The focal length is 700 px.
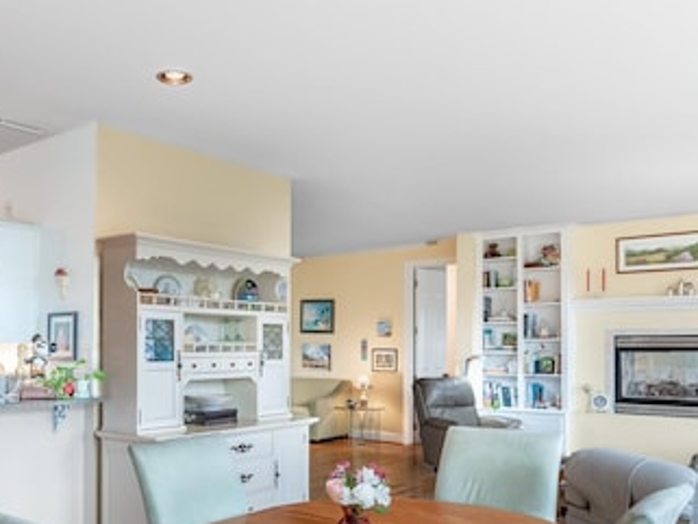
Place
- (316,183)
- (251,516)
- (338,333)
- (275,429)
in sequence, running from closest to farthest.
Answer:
(251,516) → (275,429) → (316,183) → (338,333)

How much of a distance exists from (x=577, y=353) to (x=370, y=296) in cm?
277

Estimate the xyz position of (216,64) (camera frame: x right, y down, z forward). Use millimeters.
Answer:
(-621, -891, 3258)

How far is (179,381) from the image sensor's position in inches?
155

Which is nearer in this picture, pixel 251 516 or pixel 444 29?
pixel 251 516

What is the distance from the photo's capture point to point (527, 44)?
327 cm

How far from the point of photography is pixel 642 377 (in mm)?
7629

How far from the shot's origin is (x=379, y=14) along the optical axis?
9.49 ft

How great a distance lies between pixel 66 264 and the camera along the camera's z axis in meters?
4.01

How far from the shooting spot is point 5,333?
396cm

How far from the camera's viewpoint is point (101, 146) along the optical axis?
3.97 m

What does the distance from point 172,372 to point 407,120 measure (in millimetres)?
1970

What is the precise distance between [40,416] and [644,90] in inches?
143

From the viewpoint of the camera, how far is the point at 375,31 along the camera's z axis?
3.04 meters

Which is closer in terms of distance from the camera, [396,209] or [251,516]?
[251,516]

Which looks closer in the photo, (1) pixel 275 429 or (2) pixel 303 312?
(1) pixel 275 429

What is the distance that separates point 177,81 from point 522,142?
235cm

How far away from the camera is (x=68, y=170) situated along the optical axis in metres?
4.07

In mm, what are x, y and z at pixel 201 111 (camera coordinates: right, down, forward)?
(-822, -809, 3853)

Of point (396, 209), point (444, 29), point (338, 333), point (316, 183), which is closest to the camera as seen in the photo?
point (444, 29)

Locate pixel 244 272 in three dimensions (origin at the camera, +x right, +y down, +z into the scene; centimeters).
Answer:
(-74, 8, 482)

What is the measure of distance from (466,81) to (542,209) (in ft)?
12.2

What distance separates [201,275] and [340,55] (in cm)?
189
